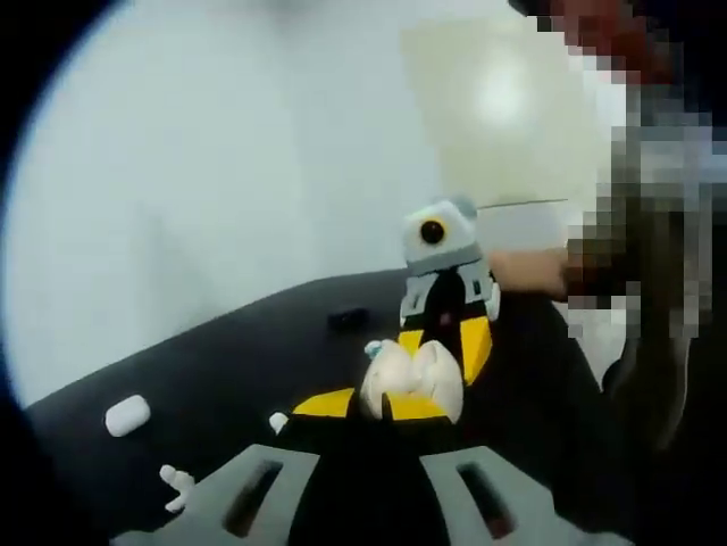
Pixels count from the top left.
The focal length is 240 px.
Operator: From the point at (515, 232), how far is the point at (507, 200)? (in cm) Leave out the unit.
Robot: 9.1
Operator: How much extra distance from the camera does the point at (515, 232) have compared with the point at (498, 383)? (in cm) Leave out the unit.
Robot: 43.8
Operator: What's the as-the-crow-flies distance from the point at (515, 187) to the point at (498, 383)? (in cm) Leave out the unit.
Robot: 60.2
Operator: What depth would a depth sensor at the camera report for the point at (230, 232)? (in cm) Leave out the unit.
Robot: 59.1
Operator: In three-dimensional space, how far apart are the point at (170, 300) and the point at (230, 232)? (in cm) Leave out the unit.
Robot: 26.1
